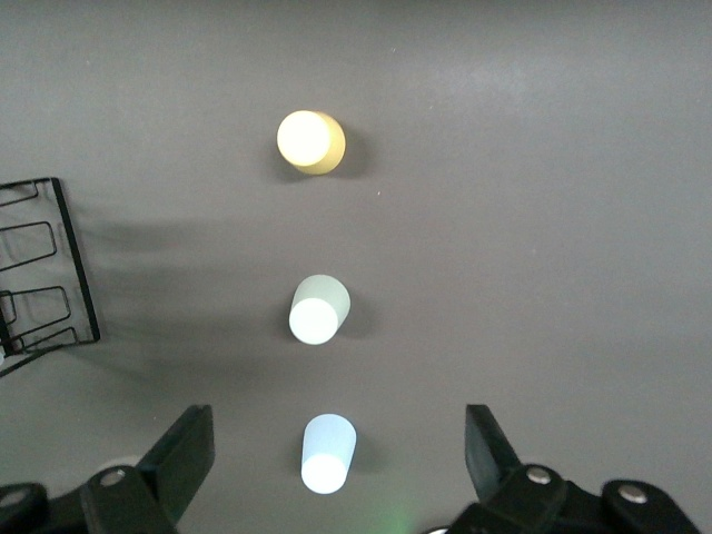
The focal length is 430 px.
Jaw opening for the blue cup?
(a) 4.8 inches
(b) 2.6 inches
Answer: b
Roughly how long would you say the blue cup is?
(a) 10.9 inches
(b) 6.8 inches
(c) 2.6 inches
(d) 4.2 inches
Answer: d
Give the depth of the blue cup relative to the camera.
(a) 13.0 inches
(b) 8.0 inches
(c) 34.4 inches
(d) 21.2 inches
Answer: d
